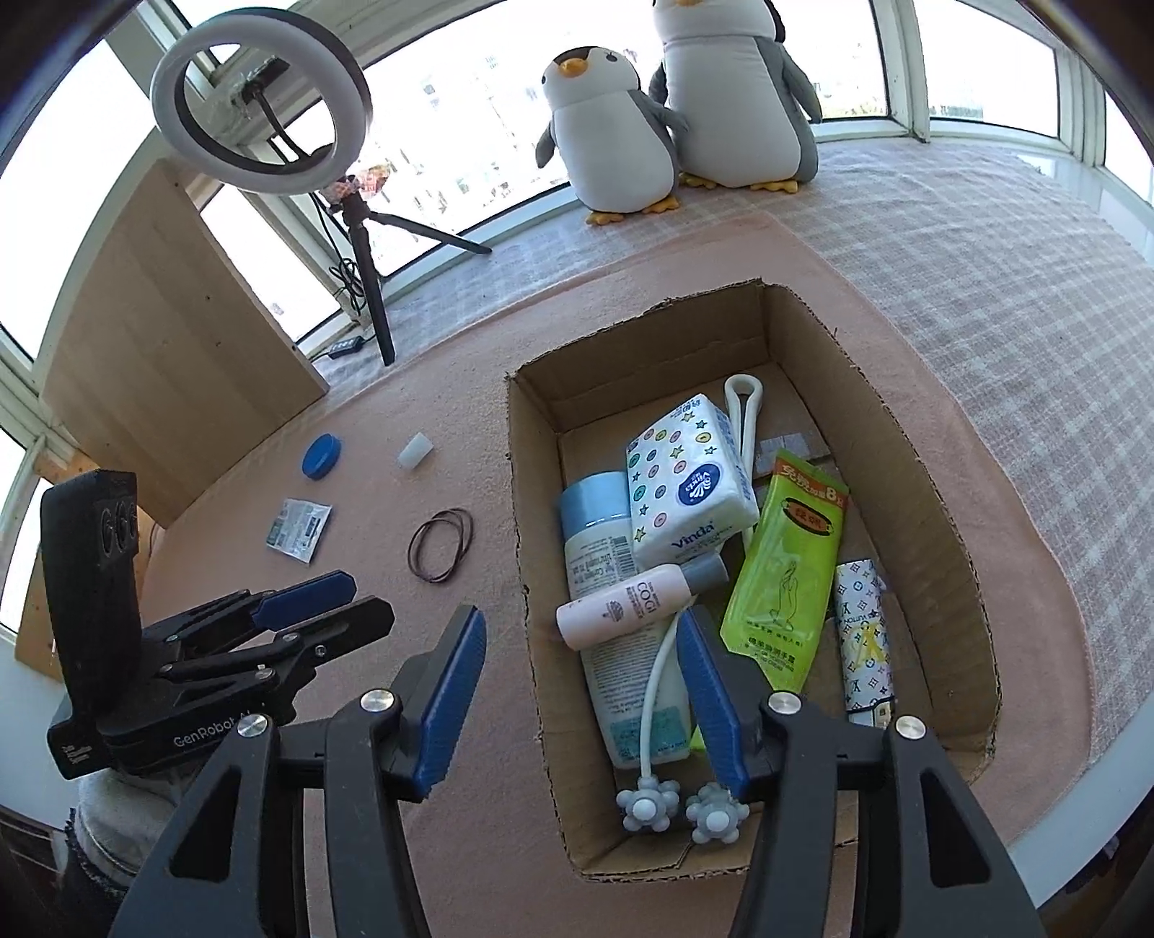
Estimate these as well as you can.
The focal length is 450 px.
Pulling the green tube toward the side edge of the photo it's closest to: left or right? Answer: Right.
Cropping in from just one edge, from which edge, top or bottom, would the blue-capped bottle at 596,520 survive longer than the white massager? Answer: Bottom.
